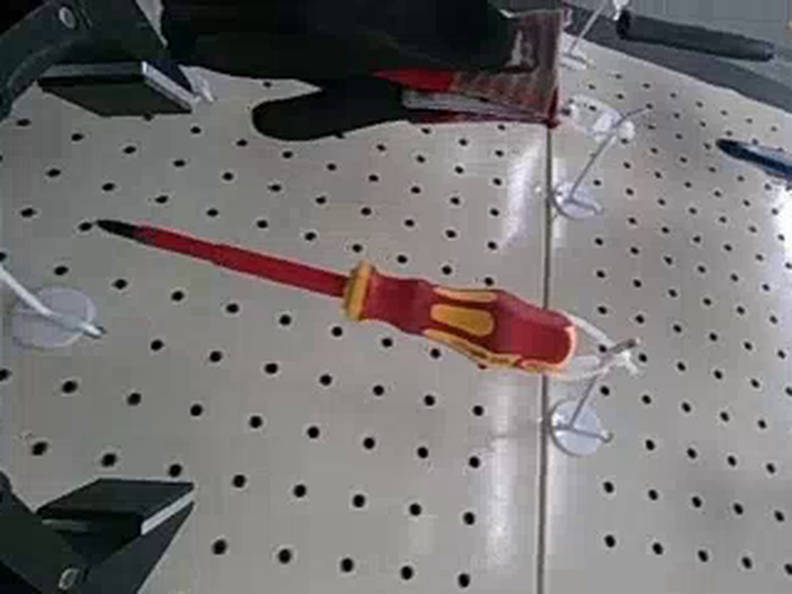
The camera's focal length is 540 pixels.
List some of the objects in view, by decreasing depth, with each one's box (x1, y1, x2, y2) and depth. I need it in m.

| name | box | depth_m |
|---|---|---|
| white plastic hook | [562, 0, 629, 69] | 0.502 |
| white plastic hook | [552, 97, 648, 220] | 0.408 |
| white plastic hook | [547, 314, 639, 455] | 0.316 |
| black red glove | [161, 0, 537, 141] | 0.270 |
| red yellow screwdriver | [99, 220, 577, 374] | 0.222 |

